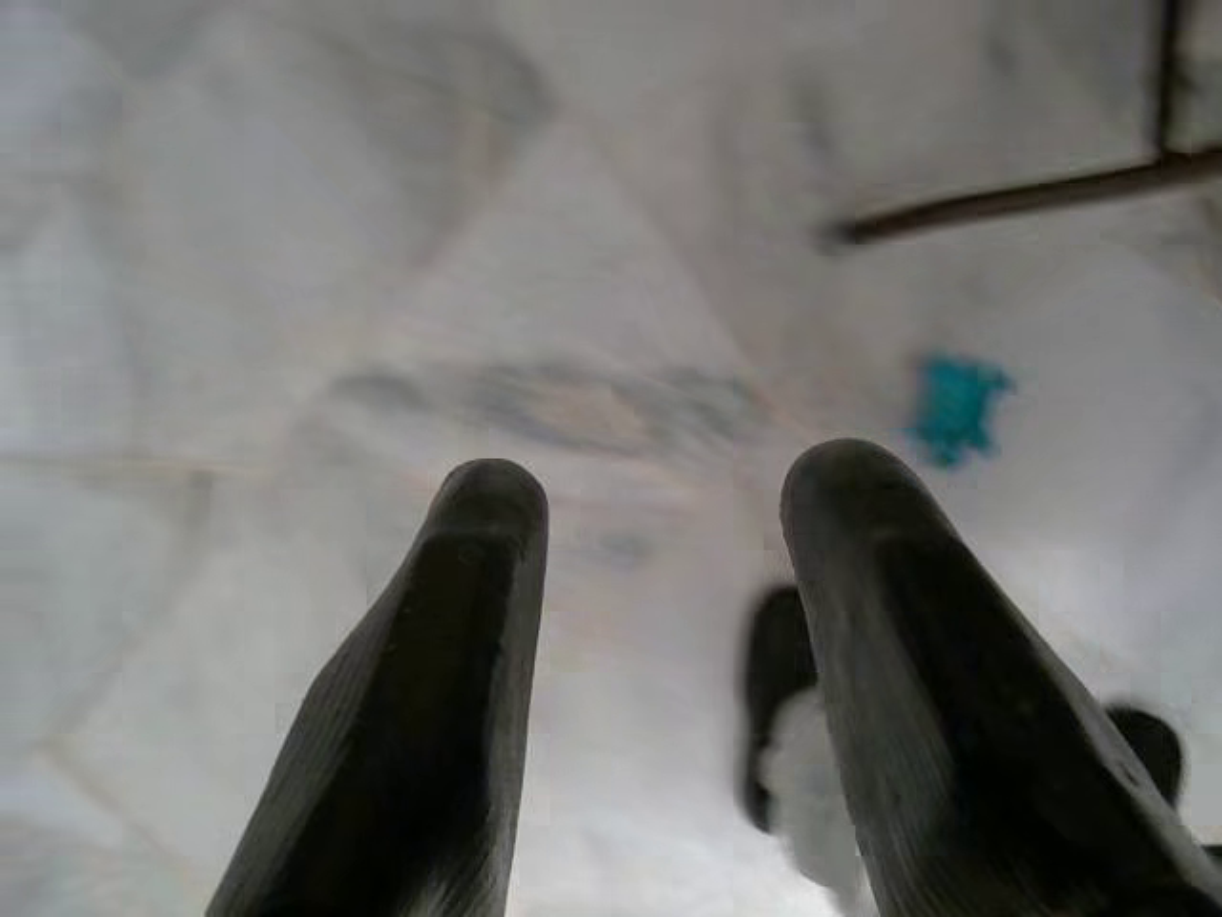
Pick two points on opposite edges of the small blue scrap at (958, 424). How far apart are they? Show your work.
Physical size ≈ 9.5 cm
Endpoints: (949, 469), (971, 360)
Apparent size = √((971 − 949)² + (469 − 360)²) = 111 px
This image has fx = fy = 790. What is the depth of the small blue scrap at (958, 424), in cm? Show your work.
Distance from the camera = focal length × physical size / apparent size = 790 × 9.5 / 111 = 67.6 cm
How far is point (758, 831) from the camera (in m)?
0.64
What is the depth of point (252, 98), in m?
0.86
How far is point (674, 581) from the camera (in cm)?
65.3
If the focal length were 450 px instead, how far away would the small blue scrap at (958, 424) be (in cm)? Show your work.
Distance from the camera = focal length × physical size / apparent size = 450 × 9.5 / 111 = 38.5 cm
